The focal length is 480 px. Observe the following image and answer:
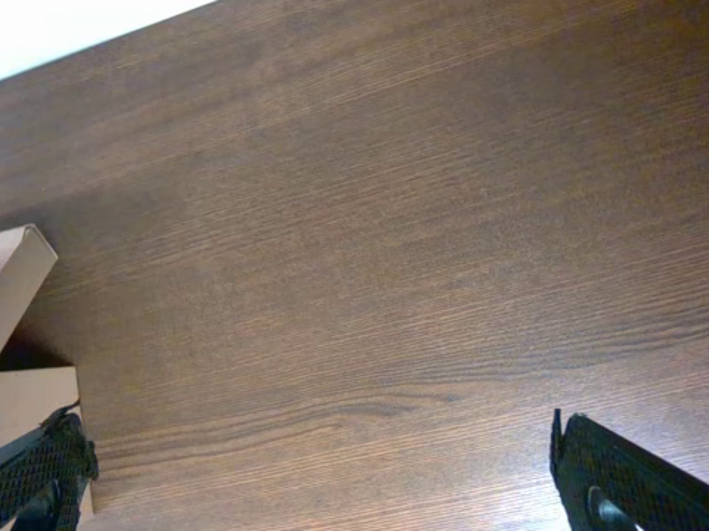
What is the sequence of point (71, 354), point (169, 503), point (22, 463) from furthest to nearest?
1. point (71, 354)
2. point (169, 503)
3. point (22, 463)

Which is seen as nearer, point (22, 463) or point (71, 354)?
point (22, 463)

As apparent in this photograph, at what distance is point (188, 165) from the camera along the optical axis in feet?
1.460

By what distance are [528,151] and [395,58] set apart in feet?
0.480

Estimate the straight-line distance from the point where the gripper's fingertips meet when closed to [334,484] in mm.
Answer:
330

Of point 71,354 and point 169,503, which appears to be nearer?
point 169,503

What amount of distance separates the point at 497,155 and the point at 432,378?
0.197 meters

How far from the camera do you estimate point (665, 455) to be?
14.69 inches

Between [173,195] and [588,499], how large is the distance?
428mm

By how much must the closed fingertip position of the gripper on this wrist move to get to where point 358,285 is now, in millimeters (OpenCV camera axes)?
(9, -17, 319)

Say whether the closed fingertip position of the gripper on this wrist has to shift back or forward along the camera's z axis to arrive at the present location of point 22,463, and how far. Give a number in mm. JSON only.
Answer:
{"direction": "back", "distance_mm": 24}

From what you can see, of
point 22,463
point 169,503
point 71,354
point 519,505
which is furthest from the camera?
point 71,354

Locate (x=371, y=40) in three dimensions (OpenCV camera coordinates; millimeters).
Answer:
(15, -209, 445)

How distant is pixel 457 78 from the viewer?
432mm

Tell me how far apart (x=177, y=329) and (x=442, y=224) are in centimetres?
25.1

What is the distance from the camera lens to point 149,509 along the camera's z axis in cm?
40.2

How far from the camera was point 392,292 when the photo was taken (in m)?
0.410

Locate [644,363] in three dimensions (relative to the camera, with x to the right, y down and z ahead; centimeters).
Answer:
(22.4, 7.6, 38.4)

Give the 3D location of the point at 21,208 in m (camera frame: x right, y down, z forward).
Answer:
(-0.334, -0.057, 0.456)

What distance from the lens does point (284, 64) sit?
450 millimetres

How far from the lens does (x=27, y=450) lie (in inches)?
2.85

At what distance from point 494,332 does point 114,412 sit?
339mm

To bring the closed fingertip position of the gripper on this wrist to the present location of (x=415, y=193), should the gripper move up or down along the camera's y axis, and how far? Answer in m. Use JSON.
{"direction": "up", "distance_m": 0.097}

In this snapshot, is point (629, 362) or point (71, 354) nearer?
point (629, 362)

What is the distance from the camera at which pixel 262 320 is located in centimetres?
41.7

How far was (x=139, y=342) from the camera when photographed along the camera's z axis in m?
0.424

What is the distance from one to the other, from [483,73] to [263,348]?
1.021 feet
